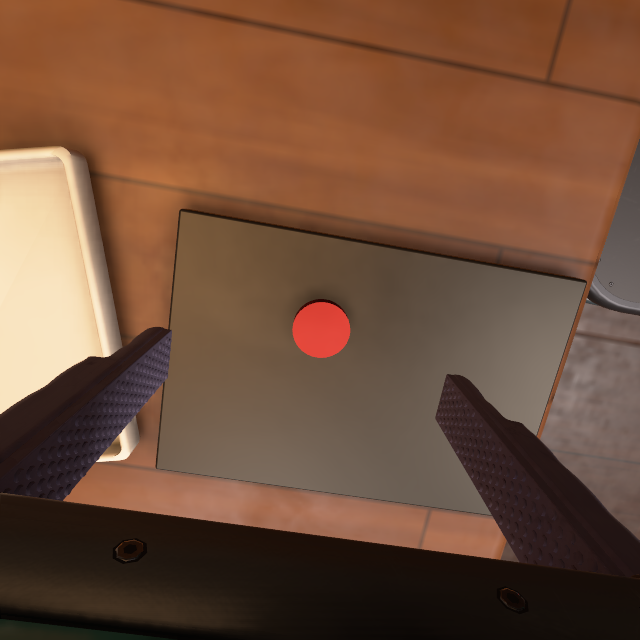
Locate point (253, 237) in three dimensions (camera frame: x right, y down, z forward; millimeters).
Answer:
(-41, -50, 267)

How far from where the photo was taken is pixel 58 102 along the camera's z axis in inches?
10.20

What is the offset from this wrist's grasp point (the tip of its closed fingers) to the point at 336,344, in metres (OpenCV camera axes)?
(0.016, -0.011, 0.068)

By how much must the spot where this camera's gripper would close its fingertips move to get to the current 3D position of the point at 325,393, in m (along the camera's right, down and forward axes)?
(0.009, 0.023, 0.087)

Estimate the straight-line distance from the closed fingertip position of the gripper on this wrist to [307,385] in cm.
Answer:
8.7

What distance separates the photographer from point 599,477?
3.883 feet

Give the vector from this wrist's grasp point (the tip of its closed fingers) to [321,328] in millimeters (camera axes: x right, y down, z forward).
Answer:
(7, -21, 65)

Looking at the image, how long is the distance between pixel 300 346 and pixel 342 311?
34 mm

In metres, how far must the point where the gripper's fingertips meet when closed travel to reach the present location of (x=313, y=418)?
0.100

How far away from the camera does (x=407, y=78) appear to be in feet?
0.851

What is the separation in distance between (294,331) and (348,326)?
0.034 meters

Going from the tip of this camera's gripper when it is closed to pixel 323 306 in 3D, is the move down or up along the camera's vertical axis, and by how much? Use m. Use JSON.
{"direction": "up", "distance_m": 0.034}

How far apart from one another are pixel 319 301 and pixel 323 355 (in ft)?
0.113

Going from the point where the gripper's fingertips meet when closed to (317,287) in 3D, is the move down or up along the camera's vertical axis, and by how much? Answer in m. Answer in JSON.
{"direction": "up", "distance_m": 0.047}

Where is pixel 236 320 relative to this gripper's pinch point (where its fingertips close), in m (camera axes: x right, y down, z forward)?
(-0.048, -0.026, 0.073)

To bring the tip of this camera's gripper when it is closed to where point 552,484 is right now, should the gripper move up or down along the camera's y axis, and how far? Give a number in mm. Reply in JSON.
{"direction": "down", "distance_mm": 20}

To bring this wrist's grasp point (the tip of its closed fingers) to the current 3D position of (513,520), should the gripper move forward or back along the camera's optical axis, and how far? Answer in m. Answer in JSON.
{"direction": "back", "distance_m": 0.074}

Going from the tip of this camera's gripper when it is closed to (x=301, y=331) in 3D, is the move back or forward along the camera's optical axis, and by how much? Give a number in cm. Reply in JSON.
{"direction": "forward", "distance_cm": 6.5}

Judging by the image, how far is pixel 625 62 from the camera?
0.260 m

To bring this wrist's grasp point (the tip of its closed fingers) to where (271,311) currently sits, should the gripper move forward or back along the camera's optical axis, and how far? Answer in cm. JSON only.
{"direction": "forward", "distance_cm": 7.2}
